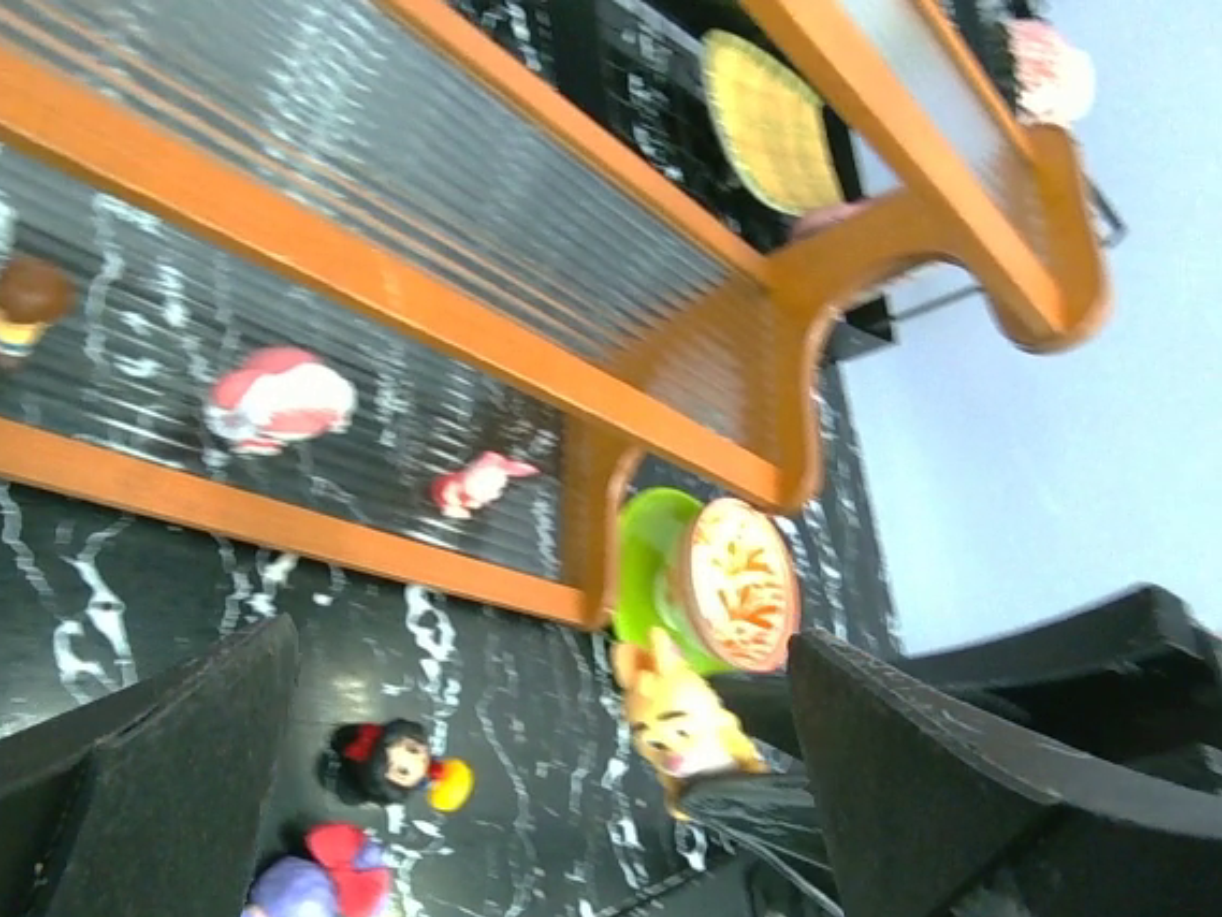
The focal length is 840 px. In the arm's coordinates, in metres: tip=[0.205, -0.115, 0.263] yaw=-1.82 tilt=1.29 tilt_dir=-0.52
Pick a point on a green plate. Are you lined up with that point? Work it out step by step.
Green plate: pixel (638, 570)
Spot straight below the gripper: (98, 714)
Offset right in the image ~ 0.314 m
Offset up in the image ~ 0.118 m
Image right, in the arm's axes = (cos(yaw), sin(yaw)) = (cos(-1.82), sin(-1.82)) = (-0.247, -0.969)
Image up, in the arm's axes = (-sin(yaw), cos(yaw)) = (0.969, -0.247)
Move = offset right * image right + offset up * image up = 0.314 * (-0.247, -0.969) + 0.118 * (0.969, -0.247) = (0.037, -0.333) m
New position = tip + move = (0.205, -0.115) + (0.037, -0.333) = (0.242, -0.448) m
Length of the move = sqrt(0.037**2 + (-0.333)**2) = 0.335 m
Lined up (within 0.02 m)? 0.335 >= 0.02, so no
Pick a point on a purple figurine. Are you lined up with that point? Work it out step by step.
Purple figurine: pixel (297, 903)
Spot straight below the gripper: (98, 714)
Offset right in the image ~ 0.079 m
Offset up in the image ~ -0.071 m
Image right, in the arm's axes = (cos(yaw), sin(yaw)) = (cos(-1.82), sin(-1.82)) = (-0.247, -0.969)
Image up, in the arm's axes = (-sin(yaw), cos(yaw)) = (0.969, -0.247)
Move = offset right * image right + offset up * image up = 0.079 * (-0.247, -0.969) + (-0.071) * (0.969, -0.247) = (-0.088, -0.059) m
New position = tip + move = (0.205, -0.115) + (-0.088, -0.059) = (0.117, -0.174) m
Length of the move = sqrt((-0.088)**2 + (-0.059)**2) = 0.106 m
Lined up (within 0.02 m)? 0.106 >= 0.02, so no
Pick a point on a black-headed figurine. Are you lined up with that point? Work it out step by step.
Black-headed figurine: pixel (391, 765)
Spot straight below the gripper: (98, 714)
Offset right in the image ~ 0.120 m
Offset up in the image ~ -0.015 m
Image right, in the arm's axes = (cos(yaw), sin(yaw)) = (cos(-1.82), sin(-1.82)) = (-0.247, -0.969)
Image up, in the arm's axes = (-sin(yaw), cos(yaw)) = (0.969, -0.247)
Move = offset right * image right + offset up * image up = 0.120 * (-0.247, -0.969) + (-0.015) * (0.969, -0.247) = (-0.044, -0.113) m
New position = tip + move = (0.205, -0.115) + (-0.044, -0.113) = (0.161, -0.228) m
Length of the move = sqrt((-0.044)**2 + (-0.113)**2) = 0.121 m
Lined up (within 0.02 m)? 0.121 >= 0.02, so no
